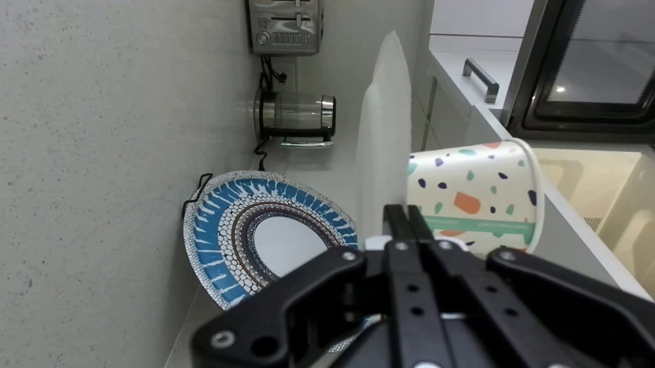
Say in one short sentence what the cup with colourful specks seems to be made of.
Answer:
The cup seems to be made of paper.
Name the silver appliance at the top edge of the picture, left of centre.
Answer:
a toaster
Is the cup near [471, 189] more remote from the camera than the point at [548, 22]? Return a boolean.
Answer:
false
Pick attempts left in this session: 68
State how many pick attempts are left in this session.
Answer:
68 pick attempts
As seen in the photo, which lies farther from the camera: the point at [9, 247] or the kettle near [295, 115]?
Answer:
kettle near [295, 115]
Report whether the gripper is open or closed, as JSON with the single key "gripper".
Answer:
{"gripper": "closed"}
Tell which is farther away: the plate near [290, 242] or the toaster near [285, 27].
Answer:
toaster
